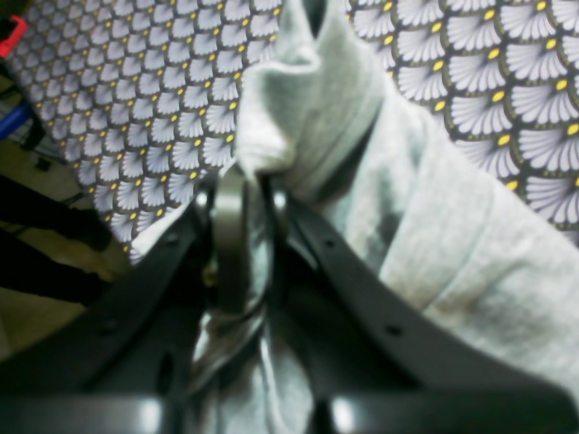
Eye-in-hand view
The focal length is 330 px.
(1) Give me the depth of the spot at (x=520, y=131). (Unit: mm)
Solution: About 177 millimeters.
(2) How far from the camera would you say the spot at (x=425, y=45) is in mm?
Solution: It's 203 millimeters away.
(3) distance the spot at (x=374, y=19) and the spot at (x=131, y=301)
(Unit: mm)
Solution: Straight line: 225 millimeters.
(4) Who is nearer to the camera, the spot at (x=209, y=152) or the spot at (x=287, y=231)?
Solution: It's the spot at (x=287, y=231).
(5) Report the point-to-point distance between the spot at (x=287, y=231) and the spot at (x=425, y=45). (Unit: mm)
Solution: Roughly 173 millimeters.
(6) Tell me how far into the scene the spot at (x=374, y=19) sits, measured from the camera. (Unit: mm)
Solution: The depth is 216 millimeters.
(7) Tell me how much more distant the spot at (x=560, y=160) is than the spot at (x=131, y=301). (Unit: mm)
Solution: The spot at (x=560, y=160) is farther by 107 millimeters.
